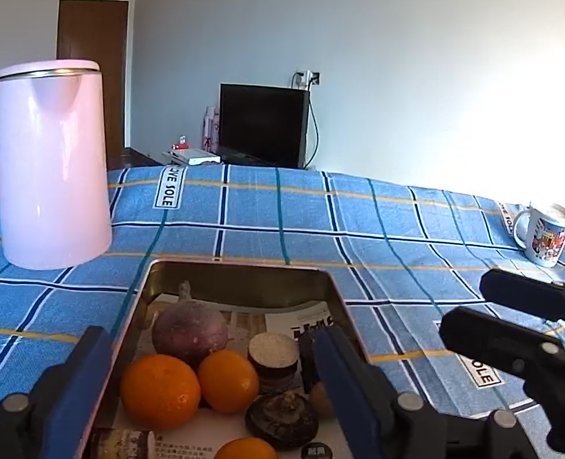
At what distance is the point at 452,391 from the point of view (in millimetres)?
233

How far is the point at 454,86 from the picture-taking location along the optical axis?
1251 millimetres

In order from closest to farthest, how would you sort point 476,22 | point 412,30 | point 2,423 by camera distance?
1. point 2,423
2. point 476,22
3. point 412,30

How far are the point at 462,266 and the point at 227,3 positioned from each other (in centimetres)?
251.8

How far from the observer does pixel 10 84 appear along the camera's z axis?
23.7 cm

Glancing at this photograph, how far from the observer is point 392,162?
5.134ft

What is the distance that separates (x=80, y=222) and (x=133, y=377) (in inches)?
8.76

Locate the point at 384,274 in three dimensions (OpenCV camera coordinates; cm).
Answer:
(12.1, 5.1, 40.3)

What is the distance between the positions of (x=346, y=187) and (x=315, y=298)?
0.932 ft

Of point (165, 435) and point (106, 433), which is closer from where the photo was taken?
point (106, 433)

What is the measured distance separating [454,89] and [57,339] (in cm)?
151.4

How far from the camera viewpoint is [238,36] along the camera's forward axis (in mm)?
2203

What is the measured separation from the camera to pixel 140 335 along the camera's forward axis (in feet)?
0.80

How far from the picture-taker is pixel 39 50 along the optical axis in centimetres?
293.0

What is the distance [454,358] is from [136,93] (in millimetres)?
4387

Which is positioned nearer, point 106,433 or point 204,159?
point 106,433

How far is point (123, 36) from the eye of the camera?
3.60 meters

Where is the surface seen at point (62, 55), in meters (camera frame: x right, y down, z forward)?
(-2.449, -2.099, 3.167)

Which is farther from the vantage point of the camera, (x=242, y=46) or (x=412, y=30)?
(x=242, y=46)

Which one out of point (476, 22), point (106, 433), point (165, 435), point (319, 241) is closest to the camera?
point (106, 433)

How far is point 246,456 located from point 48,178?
299mm

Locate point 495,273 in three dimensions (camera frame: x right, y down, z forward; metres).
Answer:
(0.118, 0.022, 0.168)

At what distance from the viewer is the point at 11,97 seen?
0.24 meters
